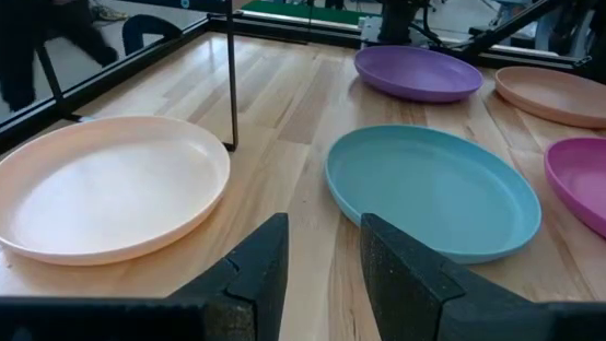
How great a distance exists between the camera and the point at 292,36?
70.8cm

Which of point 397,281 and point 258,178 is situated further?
point 258,178

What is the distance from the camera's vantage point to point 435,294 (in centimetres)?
6.2

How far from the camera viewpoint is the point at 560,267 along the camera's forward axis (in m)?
0.273

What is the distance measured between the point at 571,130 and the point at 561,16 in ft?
6.188

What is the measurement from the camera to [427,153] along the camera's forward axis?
38.5 centimetres

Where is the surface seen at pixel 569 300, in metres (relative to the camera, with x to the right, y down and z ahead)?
(0.185, 0.090, 0.248)

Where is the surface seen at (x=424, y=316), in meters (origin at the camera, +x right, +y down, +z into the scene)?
(0.023, 0.027, 0.066)

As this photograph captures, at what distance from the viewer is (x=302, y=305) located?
0.747 feet

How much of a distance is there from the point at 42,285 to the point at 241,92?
1.085 feet

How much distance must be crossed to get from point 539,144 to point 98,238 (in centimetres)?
47.6

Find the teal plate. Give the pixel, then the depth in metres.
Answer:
(431,188), 0.336 metres

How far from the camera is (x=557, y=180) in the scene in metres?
0.323

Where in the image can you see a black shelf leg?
(231, 56)

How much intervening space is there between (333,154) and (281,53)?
0.354 metres

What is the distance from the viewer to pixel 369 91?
20.59 inches

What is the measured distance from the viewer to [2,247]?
0.242 meters

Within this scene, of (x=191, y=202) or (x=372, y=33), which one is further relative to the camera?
(x=372, y=33)

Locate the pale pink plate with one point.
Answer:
(109, 188)

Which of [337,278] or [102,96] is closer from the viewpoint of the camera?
[337,278]
